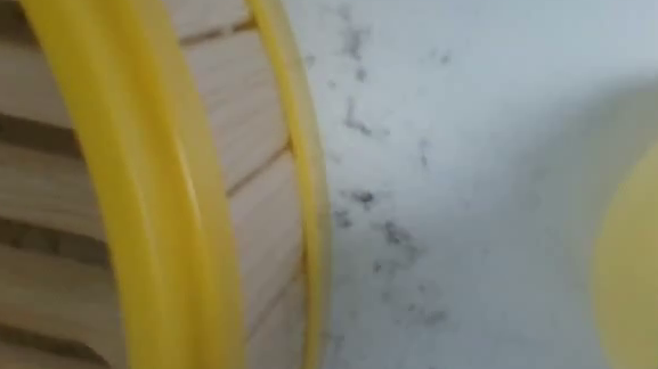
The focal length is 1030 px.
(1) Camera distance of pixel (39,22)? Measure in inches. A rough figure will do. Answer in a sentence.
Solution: Pixel (39,22) sits about 4 inches away.
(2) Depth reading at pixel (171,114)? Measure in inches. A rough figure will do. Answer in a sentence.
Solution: The depth is 4 inches.
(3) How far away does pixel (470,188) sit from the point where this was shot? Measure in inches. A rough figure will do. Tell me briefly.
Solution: About 6 inches from the camera.
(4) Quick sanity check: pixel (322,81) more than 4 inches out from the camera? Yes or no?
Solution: yes
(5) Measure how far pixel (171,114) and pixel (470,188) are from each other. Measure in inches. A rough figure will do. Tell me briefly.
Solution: roughly 3 inches
